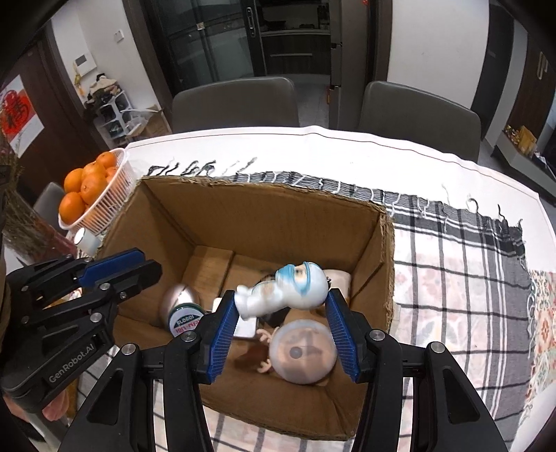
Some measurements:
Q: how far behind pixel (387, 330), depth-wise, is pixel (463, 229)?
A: Seen from the camera, pixel (463, 229) lies further off than pixel (387, 330) by about 0.182 m.
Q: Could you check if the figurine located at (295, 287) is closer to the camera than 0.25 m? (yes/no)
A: yes
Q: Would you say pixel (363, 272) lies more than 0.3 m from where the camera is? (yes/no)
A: no
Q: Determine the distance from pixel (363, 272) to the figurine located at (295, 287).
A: The real-world distance between pixel (363, 272) and the figurine located at (295, 287) is approximately 0.101 m.
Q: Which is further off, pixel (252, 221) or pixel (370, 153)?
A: Of the pair pixel (252, 221) and pixel (370, 153), the one farther out is pixel (370, 153).
